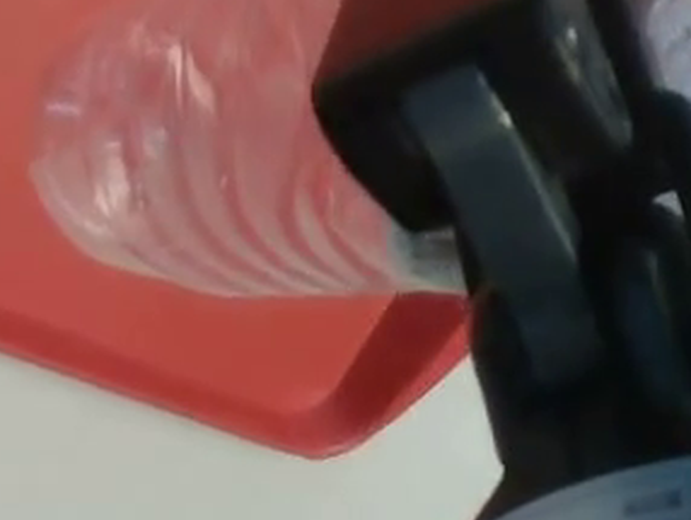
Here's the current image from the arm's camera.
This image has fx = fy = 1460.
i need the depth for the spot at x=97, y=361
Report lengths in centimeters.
About 46.8cm
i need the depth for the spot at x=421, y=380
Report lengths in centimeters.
About 54.7cm
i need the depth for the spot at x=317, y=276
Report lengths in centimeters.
About 23.9cm
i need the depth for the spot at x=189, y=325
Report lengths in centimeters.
About 49.4cm
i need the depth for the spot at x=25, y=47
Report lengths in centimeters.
About 41.0cm
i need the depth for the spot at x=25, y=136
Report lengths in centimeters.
About 42.2cm
